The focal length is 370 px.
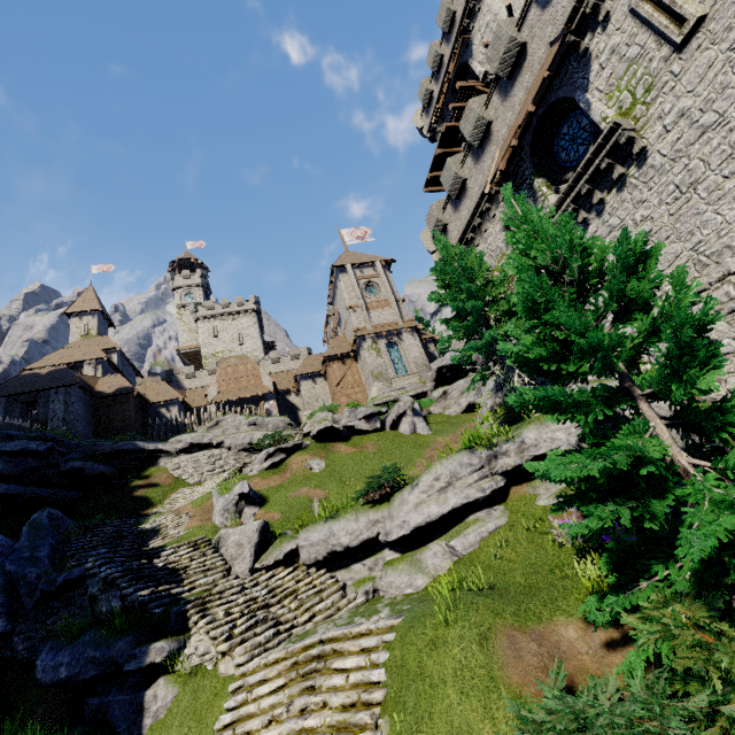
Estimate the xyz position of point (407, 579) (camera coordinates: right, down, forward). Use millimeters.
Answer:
(1068, 5712, 9906)

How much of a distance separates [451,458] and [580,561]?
4.26m

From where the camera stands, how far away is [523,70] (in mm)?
15289

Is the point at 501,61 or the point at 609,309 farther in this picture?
the point at 501,61

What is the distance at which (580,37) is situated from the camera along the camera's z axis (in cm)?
1315

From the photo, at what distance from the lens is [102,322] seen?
1839 inches

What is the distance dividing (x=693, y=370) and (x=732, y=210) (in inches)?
365

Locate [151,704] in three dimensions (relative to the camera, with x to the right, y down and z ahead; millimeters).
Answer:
(-5251, 8176, 8914)

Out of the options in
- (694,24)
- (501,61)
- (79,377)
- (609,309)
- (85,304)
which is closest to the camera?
(609,309)

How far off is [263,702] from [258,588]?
15.6 ft

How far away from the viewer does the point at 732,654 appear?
3.65 metres

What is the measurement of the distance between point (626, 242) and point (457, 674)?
684 centimetres

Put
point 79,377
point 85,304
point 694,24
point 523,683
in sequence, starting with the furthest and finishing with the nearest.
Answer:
point 85,304 > point 79,377 > point 694,24 > point 523,683

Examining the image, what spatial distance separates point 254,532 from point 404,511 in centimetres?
606

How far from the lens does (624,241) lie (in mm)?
5527

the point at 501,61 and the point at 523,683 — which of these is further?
the point at 501,61

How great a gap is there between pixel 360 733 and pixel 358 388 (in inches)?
1227

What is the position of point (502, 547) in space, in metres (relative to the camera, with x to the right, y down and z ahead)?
(3.24, 4.32, 8.83)

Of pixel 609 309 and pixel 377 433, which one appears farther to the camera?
pixel 377 433

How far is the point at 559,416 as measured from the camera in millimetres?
6422

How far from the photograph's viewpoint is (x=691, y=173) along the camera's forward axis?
1078 centimetres

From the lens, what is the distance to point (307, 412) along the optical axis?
37.5 m

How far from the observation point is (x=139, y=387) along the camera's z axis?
37.6 m
